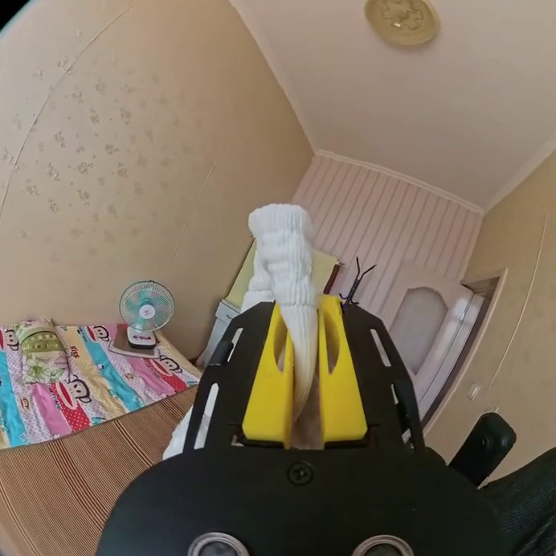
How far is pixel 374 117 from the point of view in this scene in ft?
5.73

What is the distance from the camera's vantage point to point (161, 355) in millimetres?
1358

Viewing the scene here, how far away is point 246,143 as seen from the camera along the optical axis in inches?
71.16

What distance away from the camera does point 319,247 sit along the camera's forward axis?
247.5cm

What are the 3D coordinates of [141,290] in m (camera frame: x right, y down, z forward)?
(-0.825, 0.061, 1.240)

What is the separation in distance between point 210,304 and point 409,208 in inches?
96.69

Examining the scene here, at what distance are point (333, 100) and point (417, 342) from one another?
8.628 ft

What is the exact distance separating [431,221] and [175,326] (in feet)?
9.53

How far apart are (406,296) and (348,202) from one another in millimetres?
1277

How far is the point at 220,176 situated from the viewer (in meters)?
1.74

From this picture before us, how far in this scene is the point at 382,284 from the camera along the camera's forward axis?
7.362 ft

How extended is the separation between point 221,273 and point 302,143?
1.81m

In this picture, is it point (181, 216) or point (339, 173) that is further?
point (339, 173)

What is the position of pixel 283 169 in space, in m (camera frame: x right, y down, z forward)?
(0.031, -1.217, 2.416)

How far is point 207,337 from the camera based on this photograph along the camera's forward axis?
240.3cm

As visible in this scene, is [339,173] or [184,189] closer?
[184,189]

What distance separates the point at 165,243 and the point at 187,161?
59.0 cm

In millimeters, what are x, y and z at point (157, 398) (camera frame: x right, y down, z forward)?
(-631, 586, 975)

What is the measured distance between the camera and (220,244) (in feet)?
6.82

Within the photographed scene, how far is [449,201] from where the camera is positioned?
83.59 inches

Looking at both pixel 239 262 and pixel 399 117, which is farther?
pixel 239 262
